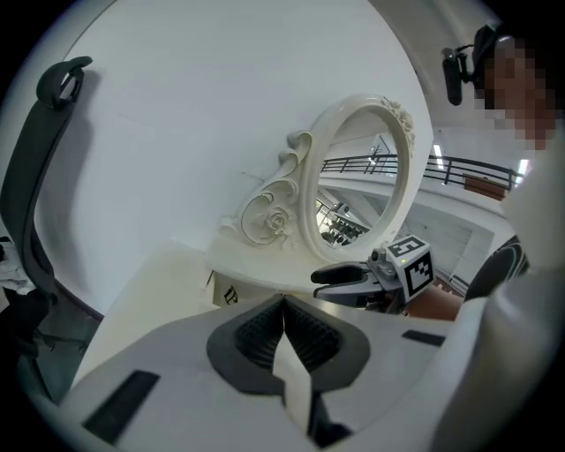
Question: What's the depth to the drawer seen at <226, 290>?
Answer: 254 mm

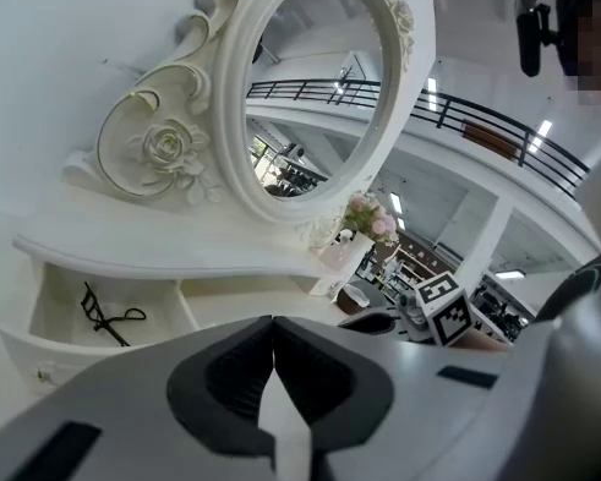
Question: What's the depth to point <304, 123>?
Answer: 3583 mm

